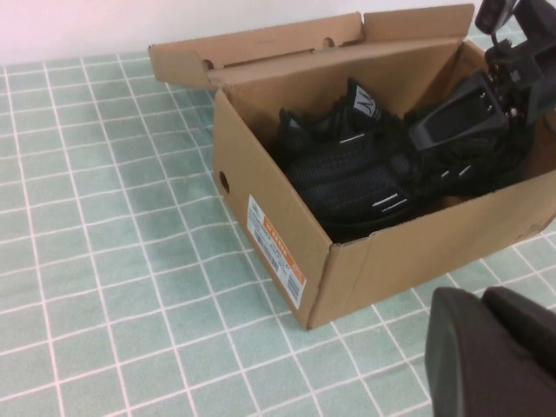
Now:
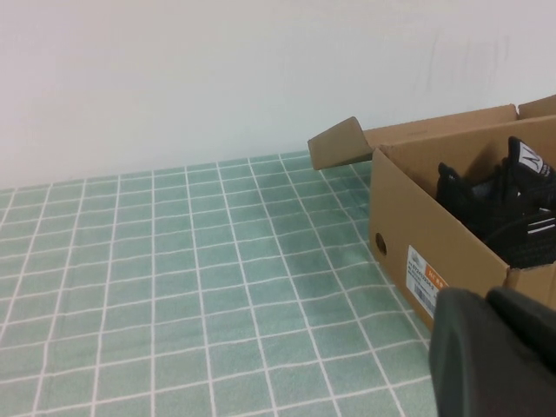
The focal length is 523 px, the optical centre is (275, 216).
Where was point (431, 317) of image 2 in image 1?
[267, 260]
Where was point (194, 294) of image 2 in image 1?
[26, 239]
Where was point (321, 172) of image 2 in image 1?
[164, 83]
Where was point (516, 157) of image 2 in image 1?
[352, 101]
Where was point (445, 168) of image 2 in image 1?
[285, 114]
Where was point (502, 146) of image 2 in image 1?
[342, 82]
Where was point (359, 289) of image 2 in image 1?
[203, 229]
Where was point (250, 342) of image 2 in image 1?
[91, 294]
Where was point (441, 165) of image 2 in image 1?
[282, 111]
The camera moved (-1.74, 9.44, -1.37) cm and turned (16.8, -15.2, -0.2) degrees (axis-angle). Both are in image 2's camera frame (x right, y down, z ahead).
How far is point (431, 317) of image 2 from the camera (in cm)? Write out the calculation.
In image 1: (267, 260)
Lens distortion: small
Without the rotation = (267, 260) rotated by (-16.8, 15.2, 0.2) degrees = (414, 429)
Parallax in y = 429 - 317 = 112 px
Pixels from centre = 429 - 216 = 213 px
Depth = (focal length * move down - pixels from centre * move ahead) / parallax = (523 * 9.44 - 213 * (-1.37)) / 112 = (4937.12 - (-291.81)) / 112 = 5228.93 / 112 = 46.7 cm
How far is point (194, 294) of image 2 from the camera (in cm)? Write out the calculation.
In image 1: (26, 239)
Lens distortion: small
Without the rotation = (26, 239) rotated by (-16.8, 15.2, 0.2) degrees = (172, 391)
Parallax in y = 391 - 294 = 97 px
Pixels from centre = 391 - 216 = 175 px
Depth = (focal length * move down - pixels from centre * move ahead) / parallax = (523 * 9.44 - 175 * (-1.37)) / 97 = (4937.12 - (-239.75)) / 97 = 5176.87 / 97 = 53.4 cm
